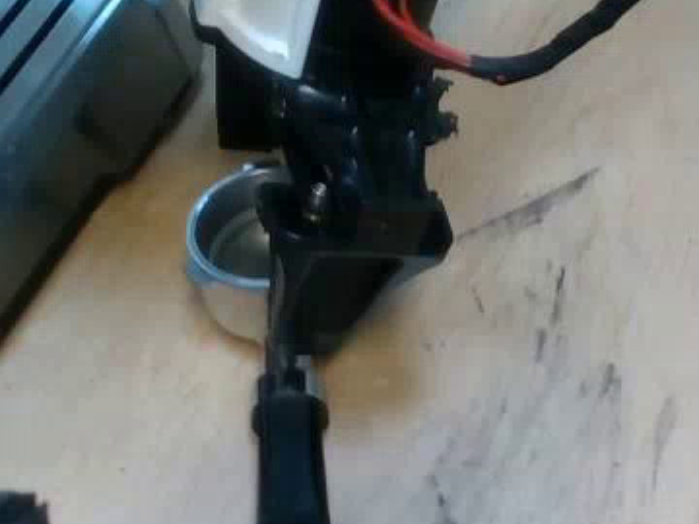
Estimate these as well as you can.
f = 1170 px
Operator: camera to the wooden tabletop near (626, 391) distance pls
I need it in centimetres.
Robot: 40.5
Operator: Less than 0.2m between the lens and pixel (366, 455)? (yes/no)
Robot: no
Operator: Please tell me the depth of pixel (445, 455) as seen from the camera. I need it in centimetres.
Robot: 39.4
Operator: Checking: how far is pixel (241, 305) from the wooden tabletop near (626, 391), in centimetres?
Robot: 13.6
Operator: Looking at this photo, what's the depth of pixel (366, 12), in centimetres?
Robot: 31.5
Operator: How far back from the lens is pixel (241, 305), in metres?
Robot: 0.404
